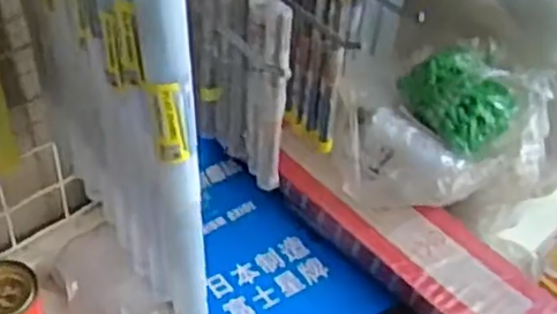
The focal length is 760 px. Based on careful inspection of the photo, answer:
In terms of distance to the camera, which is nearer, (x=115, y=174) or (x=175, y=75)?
(x=175, y=75)

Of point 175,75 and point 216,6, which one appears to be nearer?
point 175,75

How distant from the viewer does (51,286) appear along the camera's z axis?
0.657 m

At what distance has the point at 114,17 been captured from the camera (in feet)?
1.155

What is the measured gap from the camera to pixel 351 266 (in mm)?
657

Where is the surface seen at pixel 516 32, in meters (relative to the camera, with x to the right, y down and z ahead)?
(0.212, -0.111, 0.689)

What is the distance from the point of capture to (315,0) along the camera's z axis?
1.768 feet

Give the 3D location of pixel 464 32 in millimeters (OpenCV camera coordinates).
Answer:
(176, -117, 730)

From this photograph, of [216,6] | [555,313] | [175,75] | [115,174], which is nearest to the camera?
[175,75]

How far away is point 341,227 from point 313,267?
4.4cm

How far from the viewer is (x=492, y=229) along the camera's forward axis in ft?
2.403

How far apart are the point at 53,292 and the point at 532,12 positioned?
1.606 ft

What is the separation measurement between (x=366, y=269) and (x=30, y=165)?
0.302m

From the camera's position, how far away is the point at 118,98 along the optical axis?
0.399 meters

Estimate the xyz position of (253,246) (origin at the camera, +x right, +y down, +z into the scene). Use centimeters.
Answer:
(-2.3, 8.0, 67.5)

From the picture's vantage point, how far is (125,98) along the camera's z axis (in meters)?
0.391

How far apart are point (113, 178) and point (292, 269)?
234mm

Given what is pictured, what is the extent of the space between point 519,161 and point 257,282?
0.250 metres

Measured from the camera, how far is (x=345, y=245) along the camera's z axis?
65.5 centimetres

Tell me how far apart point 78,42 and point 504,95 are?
38.3cm

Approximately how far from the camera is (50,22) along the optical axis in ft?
1.496

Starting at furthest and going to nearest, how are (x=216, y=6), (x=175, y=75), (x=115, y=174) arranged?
(x=216, y=6), (x=115, y=174), (x=175, y=75)

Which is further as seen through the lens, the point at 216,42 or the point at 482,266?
the point at 482,266
